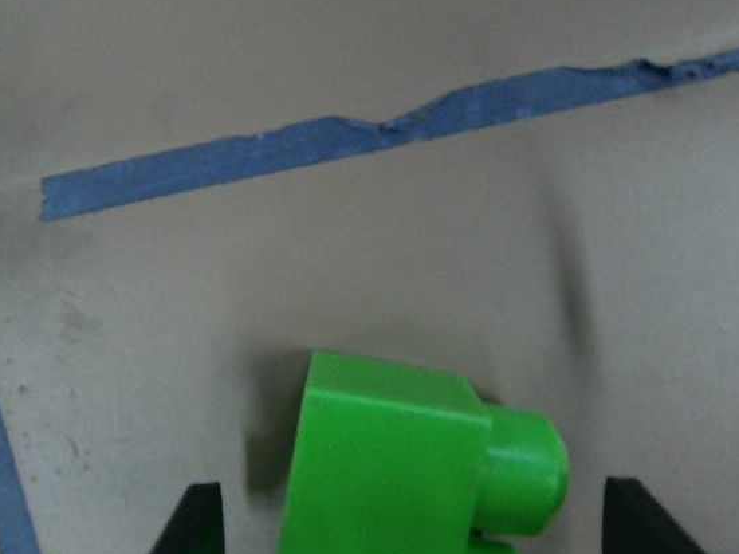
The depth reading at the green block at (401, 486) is twelve centimetres.
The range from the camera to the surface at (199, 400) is fifteen centimetres.
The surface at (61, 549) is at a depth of sixteen centimetres.
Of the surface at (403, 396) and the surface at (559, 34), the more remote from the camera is the surface at (559, 34).
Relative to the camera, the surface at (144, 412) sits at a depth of fifteen centimetres.
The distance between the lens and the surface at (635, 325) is fifteen centimetres.
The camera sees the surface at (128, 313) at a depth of fifteen centimetres.
